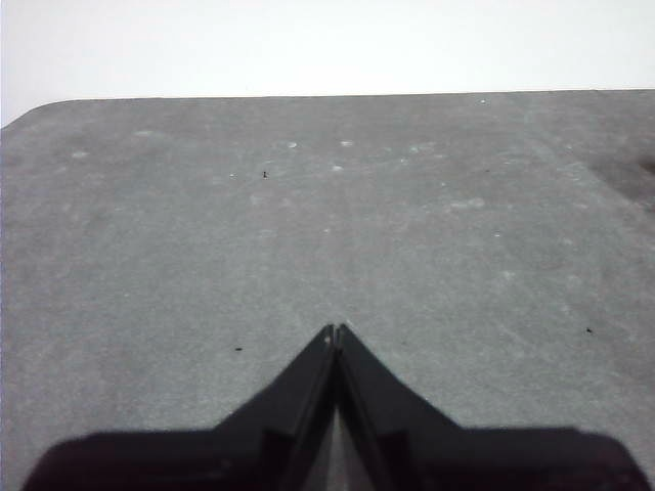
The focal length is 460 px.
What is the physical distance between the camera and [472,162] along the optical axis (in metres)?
0.503

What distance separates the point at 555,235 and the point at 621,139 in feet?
0.861

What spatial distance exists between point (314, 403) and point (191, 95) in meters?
0.688

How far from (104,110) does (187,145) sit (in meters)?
0.198

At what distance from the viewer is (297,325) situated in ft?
0.977

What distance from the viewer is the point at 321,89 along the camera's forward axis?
69.9 cm

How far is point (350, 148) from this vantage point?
53.6 centimetres

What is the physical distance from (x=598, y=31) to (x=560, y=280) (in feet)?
1.724

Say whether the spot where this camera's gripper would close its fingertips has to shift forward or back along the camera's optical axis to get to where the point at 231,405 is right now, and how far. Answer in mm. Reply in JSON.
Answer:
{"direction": "forward", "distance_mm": 116}

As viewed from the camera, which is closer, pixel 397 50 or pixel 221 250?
pixel 221 250

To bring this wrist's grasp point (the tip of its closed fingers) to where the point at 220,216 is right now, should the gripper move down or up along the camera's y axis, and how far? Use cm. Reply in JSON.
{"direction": "up", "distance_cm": 5.3}

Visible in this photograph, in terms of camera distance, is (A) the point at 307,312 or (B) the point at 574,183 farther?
(B) the point at 574,183

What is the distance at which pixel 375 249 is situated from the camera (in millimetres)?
369

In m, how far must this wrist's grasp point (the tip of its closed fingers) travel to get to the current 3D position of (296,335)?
0.164

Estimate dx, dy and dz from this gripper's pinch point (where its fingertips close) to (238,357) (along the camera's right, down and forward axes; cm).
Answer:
(-5.7, 3.9, 14.4)

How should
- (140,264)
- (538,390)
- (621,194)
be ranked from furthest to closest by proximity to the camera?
(621,194), (140,264), (538,390)

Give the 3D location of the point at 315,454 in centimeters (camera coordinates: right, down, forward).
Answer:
(-0.4, 4.3, 9.6)

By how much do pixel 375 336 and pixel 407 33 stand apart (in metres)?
0.523

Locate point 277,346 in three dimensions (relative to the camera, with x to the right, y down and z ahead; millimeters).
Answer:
(-35, 61, 284)

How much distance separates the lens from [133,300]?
319 millimetres

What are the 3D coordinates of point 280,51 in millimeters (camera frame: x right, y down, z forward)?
(-78, -279, 668)

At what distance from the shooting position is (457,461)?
5.3cm

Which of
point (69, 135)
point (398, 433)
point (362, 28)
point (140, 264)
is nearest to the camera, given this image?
point (398, 433)

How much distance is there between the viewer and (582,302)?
1.036 feet

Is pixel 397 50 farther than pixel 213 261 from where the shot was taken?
Yes

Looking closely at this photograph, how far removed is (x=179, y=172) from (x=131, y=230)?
4.47 inches

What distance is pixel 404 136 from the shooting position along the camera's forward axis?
1.865 feet
